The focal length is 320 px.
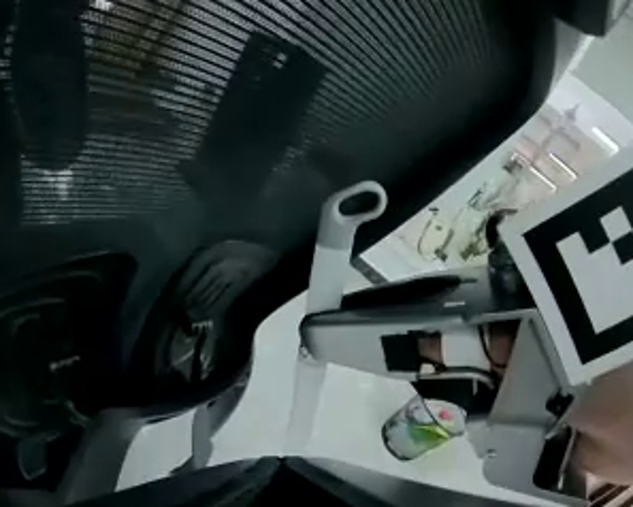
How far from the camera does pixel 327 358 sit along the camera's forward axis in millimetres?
182

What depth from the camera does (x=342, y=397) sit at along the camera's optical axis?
1257 mm

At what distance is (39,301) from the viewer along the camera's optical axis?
0.517ft

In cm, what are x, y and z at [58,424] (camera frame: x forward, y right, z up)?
(21.0, -23.3, -15.0)

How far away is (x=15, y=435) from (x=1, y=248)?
0.727 feet

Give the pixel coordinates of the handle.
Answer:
(335, 254)

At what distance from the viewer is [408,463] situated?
1142 millimetres

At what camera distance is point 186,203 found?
19.1 centimetres

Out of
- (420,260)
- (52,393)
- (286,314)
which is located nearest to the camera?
(52,393)

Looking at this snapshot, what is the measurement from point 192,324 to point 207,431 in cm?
17.5

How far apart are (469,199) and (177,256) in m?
2.319

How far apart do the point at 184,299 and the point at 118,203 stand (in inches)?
5.80

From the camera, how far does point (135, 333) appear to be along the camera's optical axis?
254mm

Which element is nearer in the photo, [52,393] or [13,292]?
[13,292]

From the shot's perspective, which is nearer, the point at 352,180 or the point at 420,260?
the point at 352,180

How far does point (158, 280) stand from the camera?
23.4 centimetres

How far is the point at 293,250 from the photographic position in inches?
13.78

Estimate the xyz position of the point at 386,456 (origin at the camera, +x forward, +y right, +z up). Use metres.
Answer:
(1.119, 0.299, -0.797)
